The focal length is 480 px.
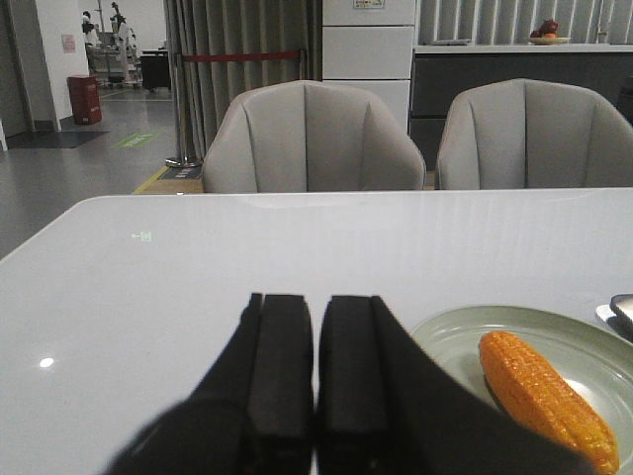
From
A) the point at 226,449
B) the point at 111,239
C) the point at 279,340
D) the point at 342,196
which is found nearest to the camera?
the point at 226,449

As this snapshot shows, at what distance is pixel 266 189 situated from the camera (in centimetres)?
109.7

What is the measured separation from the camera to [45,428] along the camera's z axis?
0.35m

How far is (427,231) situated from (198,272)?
0.33 meters

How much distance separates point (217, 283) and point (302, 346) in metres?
0.48

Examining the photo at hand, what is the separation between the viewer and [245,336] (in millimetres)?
94

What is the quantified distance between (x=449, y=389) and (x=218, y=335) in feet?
1.33

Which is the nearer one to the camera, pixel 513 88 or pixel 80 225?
pixel 80 225

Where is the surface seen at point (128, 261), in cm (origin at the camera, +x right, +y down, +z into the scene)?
(-23.4, 5.7, 60.2)

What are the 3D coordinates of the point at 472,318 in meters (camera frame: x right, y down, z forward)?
(0.141, 0.093, 0.443)

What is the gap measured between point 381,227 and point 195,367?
0.37 m

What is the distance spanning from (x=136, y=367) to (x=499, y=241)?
47.7 cm

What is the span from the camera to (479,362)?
0.41m

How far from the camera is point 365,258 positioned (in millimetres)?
613

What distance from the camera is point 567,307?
0.50 metres

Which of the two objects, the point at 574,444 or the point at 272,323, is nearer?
the point at 272,323

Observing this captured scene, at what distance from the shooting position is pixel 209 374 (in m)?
0.08

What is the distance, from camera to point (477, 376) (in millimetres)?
390

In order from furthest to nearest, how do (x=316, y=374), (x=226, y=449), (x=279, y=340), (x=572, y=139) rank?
(x=572, y=139) → (x=316, y=374) → (x=279, y=340) → (x=226, y=449)

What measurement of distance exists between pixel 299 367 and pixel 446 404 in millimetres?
26

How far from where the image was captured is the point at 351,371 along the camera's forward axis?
8.8 centimetres

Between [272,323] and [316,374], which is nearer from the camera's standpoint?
[272,323]

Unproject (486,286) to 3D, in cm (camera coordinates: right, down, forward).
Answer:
(18.8, 7.9, 54.4)
